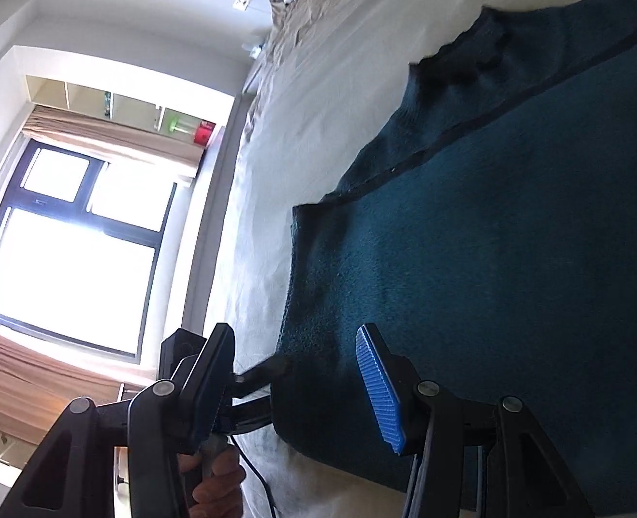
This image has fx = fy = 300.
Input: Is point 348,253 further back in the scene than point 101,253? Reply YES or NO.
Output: NO
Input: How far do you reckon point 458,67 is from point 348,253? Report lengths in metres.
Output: 0.2
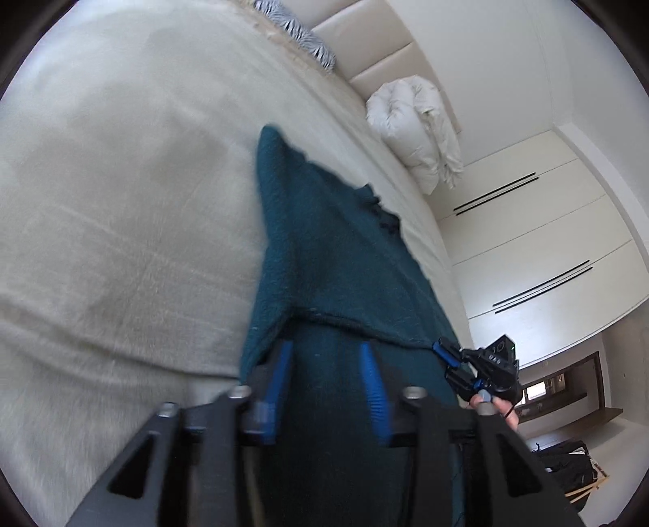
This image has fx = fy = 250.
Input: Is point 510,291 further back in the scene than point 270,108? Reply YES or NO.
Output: YES
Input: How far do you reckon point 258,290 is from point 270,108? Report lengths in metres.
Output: 0.2
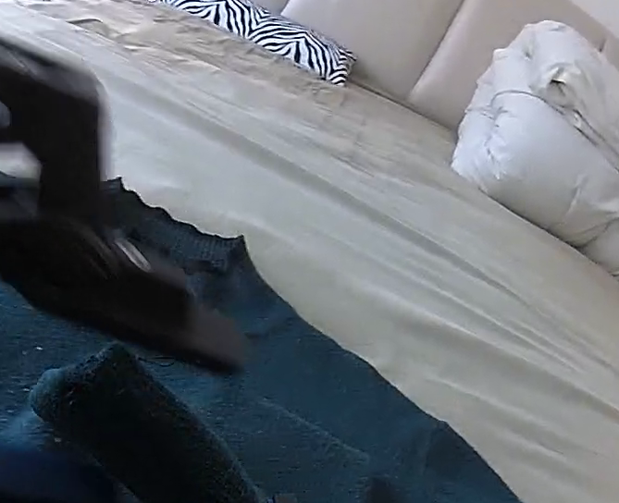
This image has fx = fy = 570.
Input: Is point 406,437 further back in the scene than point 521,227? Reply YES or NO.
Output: NO
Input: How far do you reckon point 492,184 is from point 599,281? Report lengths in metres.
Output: 0.3
